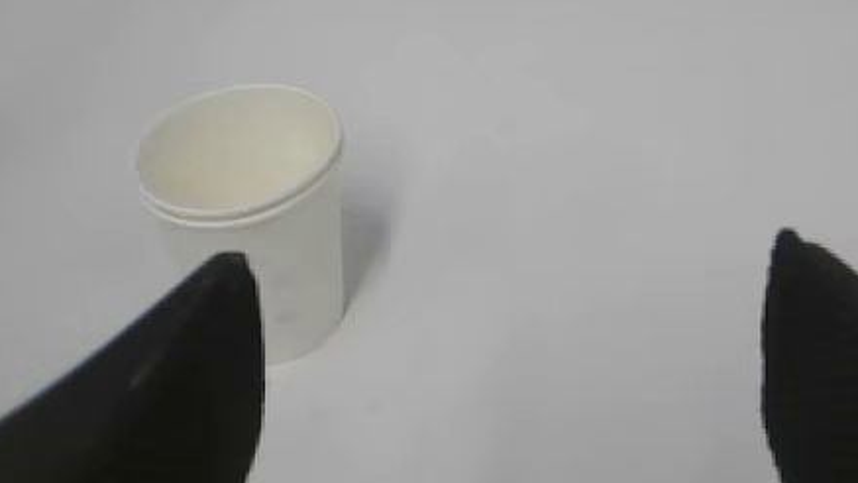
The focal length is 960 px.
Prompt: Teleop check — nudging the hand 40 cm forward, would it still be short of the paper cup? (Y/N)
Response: N.

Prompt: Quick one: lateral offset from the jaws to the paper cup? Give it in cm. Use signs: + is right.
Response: -10.6

